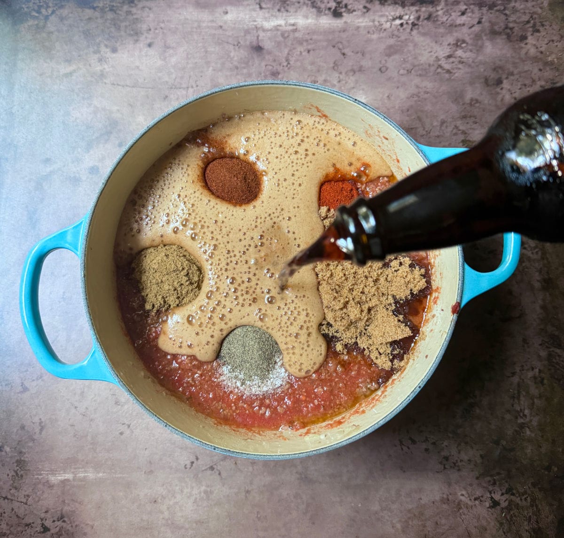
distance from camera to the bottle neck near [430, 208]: 25.1 cm
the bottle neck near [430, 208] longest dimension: 8.2 cm
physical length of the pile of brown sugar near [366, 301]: 12.3 cm
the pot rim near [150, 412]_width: 26.5 cm
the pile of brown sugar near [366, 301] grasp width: 7.9 cm
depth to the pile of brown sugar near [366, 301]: 42.0 cm
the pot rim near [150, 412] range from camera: 39.0 cm
